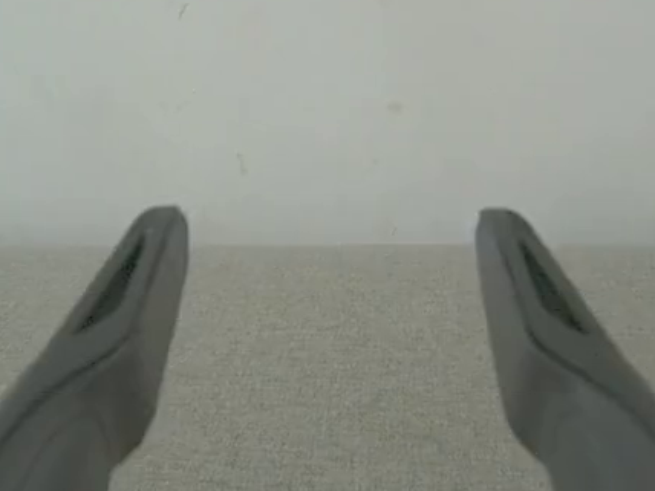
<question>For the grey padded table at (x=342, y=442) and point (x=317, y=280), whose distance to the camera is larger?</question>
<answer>point (x=317, y=280)</answer>
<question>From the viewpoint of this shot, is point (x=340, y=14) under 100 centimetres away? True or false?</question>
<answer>True</answer>
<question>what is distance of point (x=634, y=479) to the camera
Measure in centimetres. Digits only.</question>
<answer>7.1</answer>
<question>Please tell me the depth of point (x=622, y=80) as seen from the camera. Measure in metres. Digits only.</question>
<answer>0.526</answer>
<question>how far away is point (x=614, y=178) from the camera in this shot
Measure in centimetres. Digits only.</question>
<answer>57.0</answer>
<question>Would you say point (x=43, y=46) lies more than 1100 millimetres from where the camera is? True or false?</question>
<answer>False</answer>
